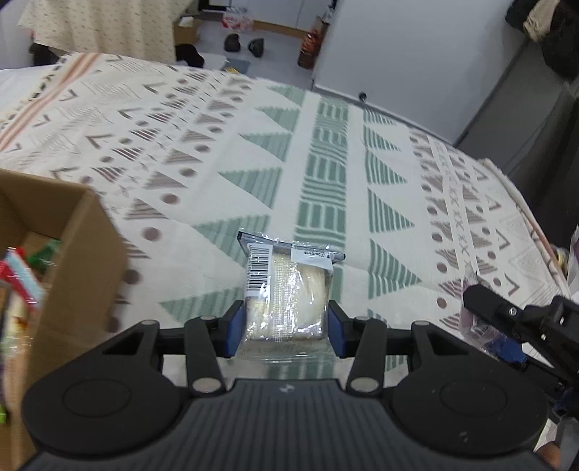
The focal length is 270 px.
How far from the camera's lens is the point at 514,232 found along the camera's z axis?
362 mm

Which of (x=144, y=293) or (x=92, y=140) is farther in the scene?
(x=92, y=140)

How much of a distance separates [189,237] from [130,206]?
79 mm

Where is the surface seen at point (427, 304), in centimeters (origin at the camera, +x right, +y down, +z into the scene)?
(15.7, 7.0, 26.3)

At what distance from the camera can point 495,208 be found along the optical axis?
38.6 centimetres

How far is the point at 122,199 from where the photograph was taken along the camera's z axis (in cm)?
24.9

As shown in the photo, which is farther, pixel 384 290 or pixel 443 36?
pixel 443 36

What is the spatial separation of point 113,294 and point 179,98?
1.152ft

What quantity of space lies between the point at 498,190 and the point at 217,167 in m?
0.538

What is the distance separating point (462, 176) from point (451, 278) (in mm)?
241

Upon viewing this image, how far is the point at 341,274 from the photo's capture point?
25.8 cm

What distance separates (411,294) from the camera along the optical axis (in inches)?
10.44

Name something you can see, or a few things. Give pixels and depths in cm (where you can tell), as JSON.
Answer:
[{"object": "open cardboard box", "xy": [90, 271], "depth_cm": 13.8}, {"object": "white door", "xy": [409, 47], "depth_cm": 96.0}, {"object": "patterned tablecloth", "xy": [325, 174], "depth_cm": 33.6}, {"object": "clear-wrapped pale cake snack", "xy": [287, 290]}]

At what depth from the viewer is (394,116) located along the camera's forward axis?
1.298m

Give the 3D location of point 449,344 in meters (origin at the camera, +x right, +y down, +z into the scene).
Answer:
(0.057, 0.036, 0.076)

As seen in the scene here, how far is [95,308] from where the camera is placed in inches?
5.72

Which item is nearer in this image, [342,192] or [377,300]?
[377,300]

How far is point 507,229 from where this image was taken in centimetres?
36.3
